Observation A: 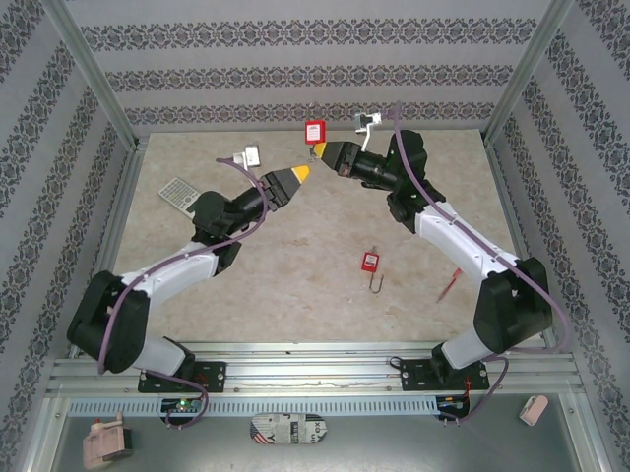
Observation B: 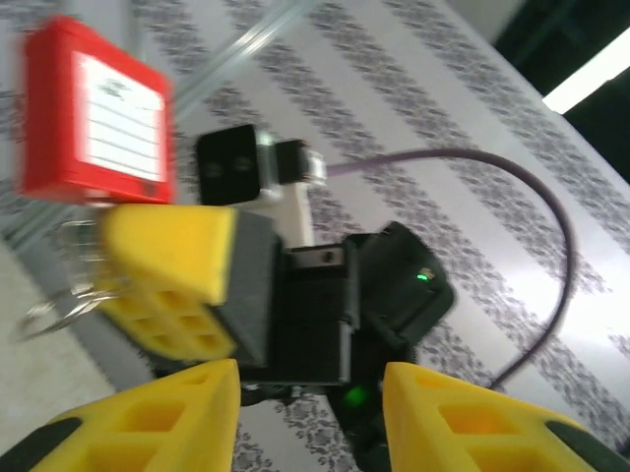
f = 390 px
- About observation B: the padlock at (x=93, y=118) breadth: 4.2 centimeters.
